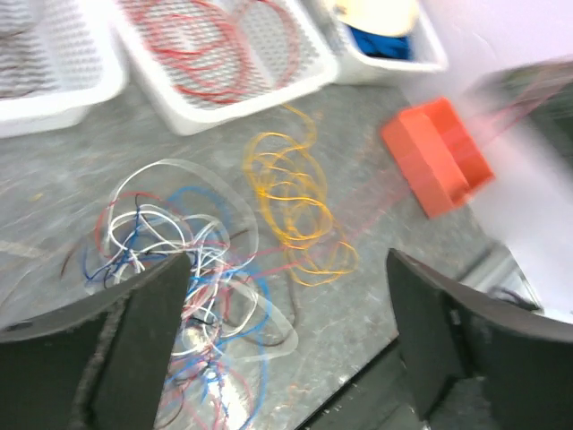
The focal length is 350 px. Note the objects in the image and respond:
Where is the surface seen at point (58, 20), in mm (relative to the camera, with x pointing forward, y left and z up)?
(377, 253, 213)

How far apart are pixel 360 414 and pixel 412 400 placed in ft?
0.30

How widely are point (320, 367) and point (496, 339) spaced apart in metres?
0.41

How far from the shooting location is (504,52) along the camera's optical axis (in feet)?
2.08

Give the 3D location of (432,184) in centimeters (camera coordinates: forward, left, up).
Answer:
(61.7, -24.9, 5.5)

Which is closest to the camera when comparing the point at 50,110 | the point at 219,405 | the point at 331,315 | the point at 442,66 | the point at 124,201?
the point at 50,110

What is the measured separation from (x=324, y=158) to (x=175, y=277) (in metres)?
0.47

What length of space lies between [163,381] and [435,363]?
8.8cm

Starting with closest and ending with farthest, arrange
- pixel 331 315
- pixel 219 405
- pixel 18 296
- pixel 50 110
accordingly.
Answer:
pixel 50 110
pixel 18 296
pixel 219 405
pixel 331 315

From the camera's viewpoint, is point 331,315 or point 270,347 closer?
point 270,347

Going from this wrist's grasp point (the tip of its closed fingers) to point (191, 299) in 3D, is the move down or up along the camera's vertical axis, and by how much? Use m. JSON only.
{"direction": "down", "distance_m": 0.075}

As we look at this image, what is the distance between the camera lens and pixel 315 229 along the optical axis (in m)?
0.52

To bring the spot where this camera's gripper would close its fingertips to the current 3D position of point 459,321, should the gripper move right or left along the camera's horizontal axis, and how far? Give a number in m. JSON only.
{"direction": "right", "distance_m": 0.043}

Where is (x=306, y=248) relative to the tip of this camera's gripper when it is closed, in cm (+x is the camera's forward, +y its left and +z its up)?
(34.7, -2.3, -2.7)

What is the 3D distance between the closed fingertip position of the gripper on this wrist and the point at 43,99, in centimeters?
27.0

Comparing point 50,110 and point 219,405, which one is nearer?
point 50,110

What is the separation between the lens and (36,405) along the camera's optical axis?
6.2cm

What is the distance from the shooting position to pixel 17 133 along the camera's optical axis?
0.36 m

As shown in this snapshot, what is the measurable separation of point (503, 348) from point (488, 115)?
74.7 centimetres

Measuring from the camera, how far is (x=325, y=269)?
50.0 cm

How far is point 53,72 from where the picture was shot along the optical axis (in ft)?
1.29

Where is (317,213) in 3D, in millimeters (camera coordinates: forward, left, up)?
(527, -39, 4)

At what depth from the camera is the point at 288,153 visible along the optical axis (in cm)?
54.0

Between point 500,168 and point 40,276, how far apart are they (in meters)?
0.78

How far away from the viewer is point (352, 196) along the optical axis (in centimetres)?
57.4

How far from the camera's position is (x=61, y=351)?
0.07 m

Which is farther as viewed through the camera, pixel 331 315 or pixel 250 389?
pixel 331 315
